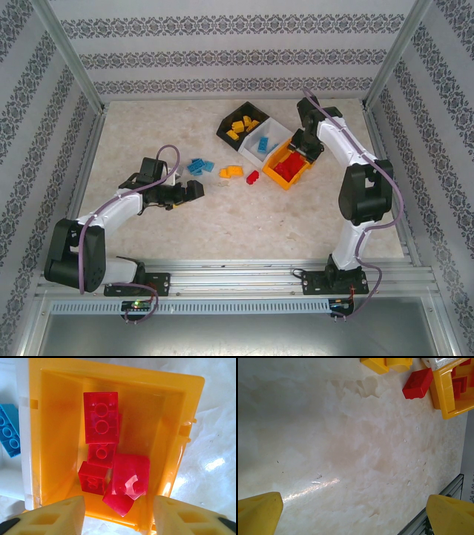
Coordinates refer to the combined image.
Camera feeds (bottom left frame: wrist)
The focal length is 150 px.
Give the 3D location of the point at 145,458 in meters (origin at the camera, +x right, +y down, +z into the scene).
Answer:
(0.031, 0.012, 0.165)

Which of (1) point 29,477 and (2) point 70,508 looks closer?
(2) point 70,508

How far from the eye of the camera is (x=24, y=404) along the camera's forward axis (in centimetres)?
11.2

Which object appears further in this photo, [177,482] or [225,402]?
[177,482]

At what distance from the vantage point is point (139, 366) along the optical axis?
16.3 cm

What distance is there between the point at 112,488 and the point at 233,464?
15.3cm

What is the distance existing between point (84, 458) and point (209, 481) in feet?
0.564

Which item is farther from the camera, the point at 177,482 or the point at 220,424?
the point at 177,482

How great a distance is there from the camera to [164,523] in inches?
2.94

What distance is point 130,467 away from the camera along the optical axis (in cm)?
15.6

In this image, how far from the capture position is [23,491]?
19.3cm

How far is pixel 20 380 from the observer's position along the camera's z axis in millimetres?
107

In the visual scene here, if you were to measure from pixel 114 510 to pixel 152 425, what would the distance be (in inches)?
4.75

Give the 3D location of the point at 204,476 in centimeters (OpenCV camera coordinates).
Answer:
(11.4, 3.7, 18.9)

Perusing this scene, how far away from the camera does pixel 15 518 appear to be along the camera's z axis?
2.53 inches

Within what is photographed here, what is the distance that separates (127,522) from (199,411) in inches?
6.17

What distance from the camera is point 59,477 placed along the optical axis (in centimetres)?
16.7

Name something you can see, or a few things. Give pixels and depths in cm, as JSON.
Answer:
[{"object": "white bin", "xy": [24, 450], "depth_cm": 12.5}, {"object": "blue lego", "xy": [9, 430], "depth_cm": 18.4}]
